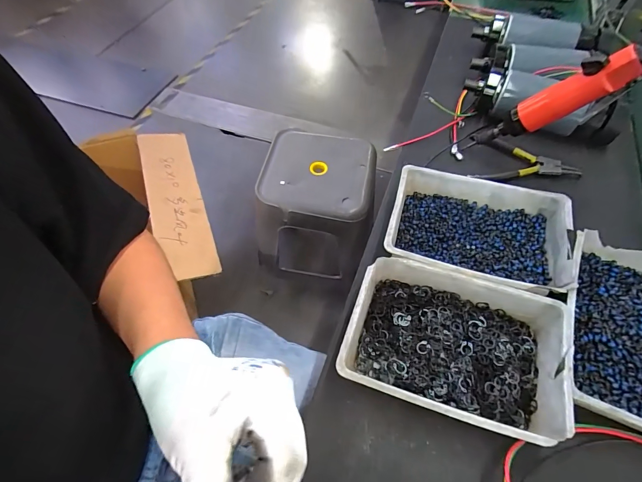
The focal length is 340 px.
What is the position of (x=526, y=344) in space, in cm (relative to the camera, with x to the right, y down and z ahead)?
(21.8, 11.0, 36.3)

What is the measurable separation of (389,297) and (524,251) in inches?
7.41

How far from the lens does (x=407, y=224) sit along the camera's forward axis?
0.45m

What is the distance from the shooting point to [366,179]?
35.85 inches

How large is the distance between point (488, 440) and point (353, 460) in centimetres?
12.8

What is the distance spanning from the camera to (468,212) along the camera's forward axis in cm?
46.6

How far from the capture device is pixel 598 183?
509 millimetres

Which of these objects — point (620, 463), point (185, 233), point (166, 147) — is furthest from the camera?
point (166, 147)

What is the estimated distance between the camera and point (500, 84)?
21.55 inches

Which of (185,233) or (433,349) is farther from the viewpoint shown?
(185,233)

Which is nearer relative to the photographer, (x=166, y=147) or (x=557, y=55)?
(x=557, y=55)

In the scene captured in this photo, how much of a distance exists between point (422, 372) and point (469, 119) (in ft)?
1.48

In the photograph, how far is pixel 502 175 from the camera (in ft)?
1.68

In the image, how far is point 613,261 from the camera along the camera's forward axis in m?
0.42

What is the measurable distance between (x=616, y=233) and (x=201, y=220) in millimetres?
937

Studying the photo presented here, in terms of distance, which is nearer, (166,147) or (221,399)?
(221,399)

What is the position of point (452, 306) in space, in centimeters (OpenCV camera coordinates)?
(14.5, 7.2, 38.0)

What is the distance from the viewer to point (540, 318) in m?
0.37

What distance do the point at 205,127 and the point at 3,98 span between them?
168.5 cm

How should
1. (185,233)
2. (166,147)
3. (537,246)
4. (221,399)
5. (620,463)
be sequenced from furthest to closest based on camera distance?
(166,147) > (185,233) > (537,246) > (620,463) > (221,399)

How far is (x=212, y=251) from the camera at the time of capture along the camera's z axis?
0.95 m

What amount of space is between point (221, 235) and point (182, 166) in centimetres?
45.4

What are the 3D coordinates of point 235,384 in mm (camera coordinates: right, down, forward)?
(-53, 90, 215)
